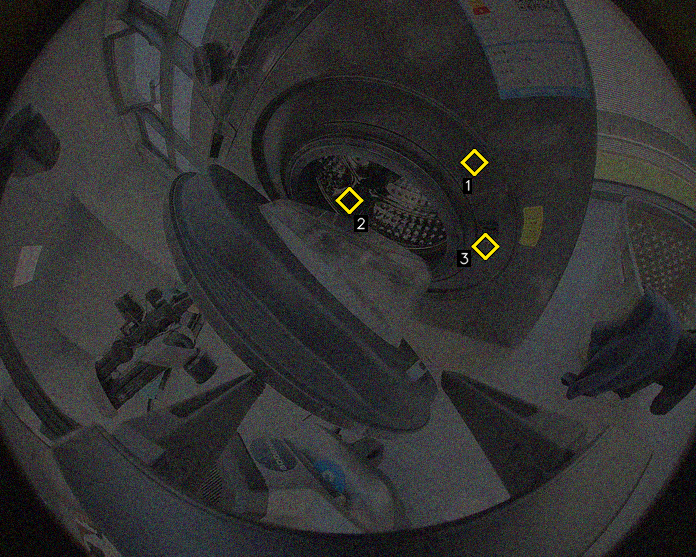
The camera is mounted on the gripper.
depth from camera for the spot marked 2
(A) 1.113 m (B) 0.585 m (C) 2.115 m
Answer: B
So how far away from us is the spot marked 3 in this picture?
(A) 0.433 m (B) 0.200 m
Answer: B
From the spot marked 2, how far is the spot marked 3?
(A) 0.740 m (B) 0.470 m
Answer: B
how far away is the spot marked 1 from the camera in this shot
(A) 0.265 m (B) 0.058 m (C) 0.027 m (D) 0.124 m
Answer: D
